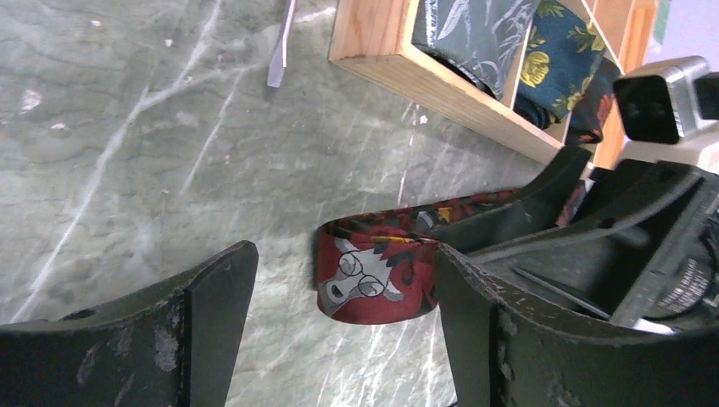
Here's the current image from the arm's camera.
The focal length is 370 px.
Please tell me the depth of the surface at (434, 238) as seen from the camera.
A. 153.1 cm B. 78.3 cm C. 40.1 cm D. 20.5 cm
D

Please tell me the depth of the surface at (529, 295) as seen from the camera.
A. 30.1 cm B. 9.0 cm C. 16.5 cm
B

Please tell me the depth of the surface at (405, 294) as seen from the camera.
A. 39.3 cm B. 18.8 cm C. 82.2 cm D. 171.7 cm
B

Please tell me the depth of the surface at (459, 317) as seen from the camera.
A. 10.8 cm B. 17.8 cm C. 29.3 cm
A

Please tell me the depth of the surface at (679, 185) as seen from the camera.
A. 16.1 cm B. 7.6 cm C. 3.6 cm D. 33.9 cm
A

